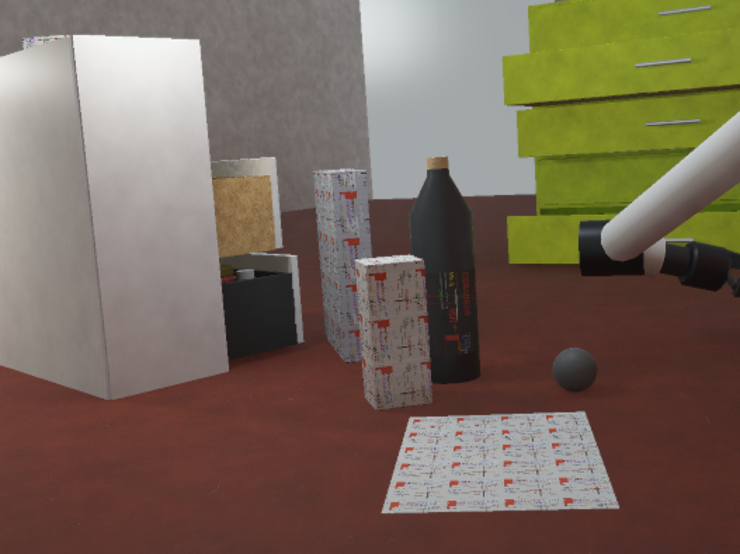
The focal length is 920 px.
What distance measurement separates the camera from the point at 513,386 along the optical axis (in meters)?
1.227

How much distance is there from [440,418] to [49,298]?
0.665 meters

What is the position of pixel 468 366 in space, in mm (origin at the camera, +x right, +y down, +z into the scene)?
(136, 125, 1268)

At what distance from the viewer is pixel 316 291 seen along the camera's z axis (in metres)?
2.241

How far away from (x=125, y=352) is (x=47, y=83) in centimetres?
39.8

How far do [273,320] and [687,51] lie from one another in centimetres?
123.5

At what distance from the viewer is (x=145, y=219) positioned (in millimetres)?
1327

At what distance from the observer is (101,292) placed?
1289 mm

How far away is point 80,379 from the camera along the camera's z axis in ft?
4.492

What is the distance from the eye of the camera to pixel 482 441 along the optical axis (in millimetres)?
1007

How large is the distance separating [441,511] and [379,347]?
354 millimetres

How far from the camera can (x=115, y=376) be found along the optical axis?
1310 millimetres

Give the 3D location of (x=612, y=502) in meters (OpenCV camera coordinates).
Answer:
(0.216, 0.201, 0.809)

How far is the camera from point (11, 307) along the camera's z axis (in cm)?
153.3

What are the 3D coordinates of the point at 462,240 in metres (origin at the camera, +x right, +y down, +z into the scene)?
(0.126, -0.050, 1.246)

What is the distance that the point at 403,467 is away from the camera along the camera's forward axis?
940 mm
